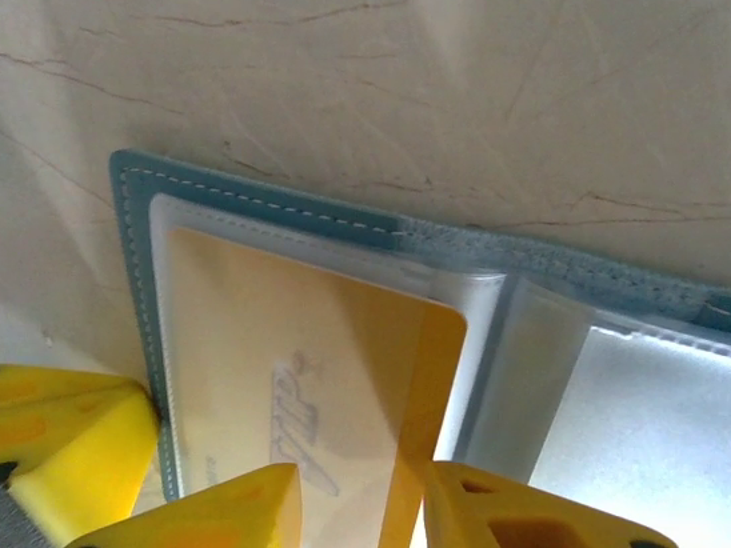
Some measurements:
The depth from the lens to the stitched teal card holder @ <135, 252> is 11.0 centimetres.
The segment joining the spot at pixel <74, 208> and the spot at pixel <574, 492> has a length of 11.6 centimetres.
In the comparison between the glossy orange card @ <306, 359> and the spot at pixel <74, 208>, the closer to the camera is the glossy orange card @ <306, 359>.
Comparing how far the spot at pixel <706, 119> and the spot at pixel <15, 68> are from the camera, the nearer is the spot at pixel <706, 119>.
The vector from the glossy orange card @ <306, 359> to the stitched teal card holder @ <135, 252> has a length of 4.5 centimetres.
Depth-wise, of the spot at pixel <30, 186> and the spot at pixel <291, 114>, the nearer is the spot at pixel <291, 114>.
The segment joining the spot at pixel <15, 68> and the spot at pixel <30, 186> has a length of 2.5 centimetres.
